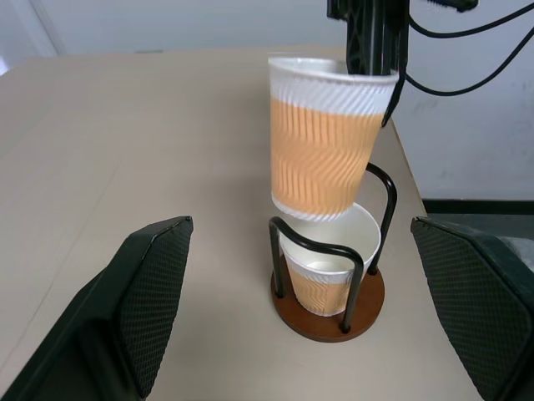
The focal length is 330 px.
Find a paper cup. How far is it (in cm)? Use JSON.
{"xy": [327, 110], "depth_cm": 17.4}
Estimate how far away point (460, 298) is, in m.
0.077
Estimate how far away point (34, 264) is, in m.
0.365
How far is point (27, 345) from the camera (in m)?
0.302
